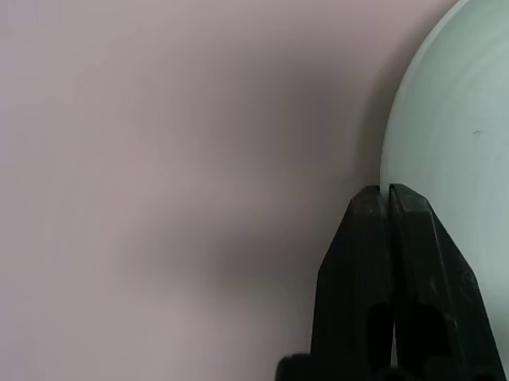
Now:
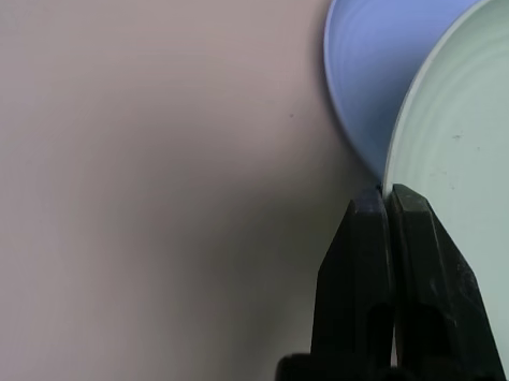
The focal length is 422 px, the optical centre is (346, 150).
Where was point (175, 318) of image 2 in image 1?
[384, 83]
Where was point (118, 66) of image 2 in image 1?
out of view
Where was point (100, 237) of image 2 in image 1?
[279, 2]
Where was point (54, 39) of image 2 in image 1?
out of view
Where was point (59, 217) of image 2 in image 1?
out of view
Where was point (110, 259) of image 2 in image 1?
[295, 24]
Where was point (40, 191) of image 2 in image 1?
out of view
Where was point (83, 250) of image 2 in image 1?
[264, 18]
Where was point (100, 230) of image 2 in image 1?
out of view
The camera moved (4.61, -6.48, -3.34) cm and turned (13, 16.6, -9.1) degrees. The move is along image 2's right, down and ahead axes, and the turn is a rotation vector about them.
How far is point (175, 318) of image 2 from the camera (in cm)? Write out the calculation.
Same point in image 1: (384, 83)
Lens distortion: small
With the camera's turn undone = (384, 83) rotated by (-13, -16.6, 9.1) degrees = (263, 176)
Shift in y = 176 − 318 = -142 px
Pixels from centre = 176 − 150 = 26 px
Depth = (focal length × move down − pixels from centre × move ahead) / shift = (422 × (-6.48) − 26 × (-3.34)) / (-142) = (-2734.56 − (-86.84)) / (-142) = -2647.72 / (-142) = 18.6 cm
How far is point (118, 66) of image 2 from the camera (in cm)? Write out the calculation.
Same point in image 1: out of view, so can't triangulate
Estimated depth ≈ 21.0 cm
